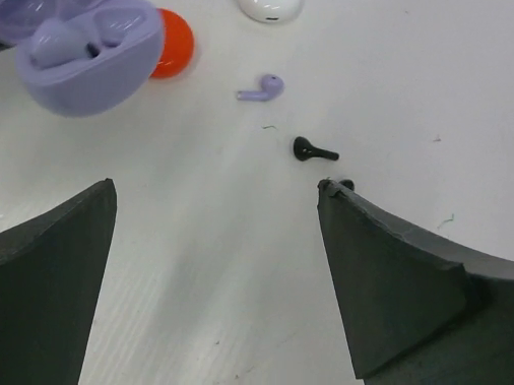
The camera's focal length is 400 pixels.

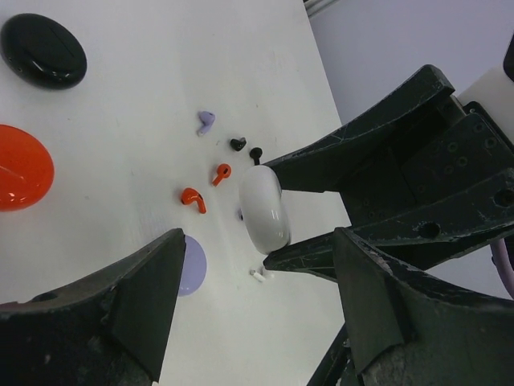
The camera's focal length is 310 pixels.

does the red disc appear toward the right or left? left
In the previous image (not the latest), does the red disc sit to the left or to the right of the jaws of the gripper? left
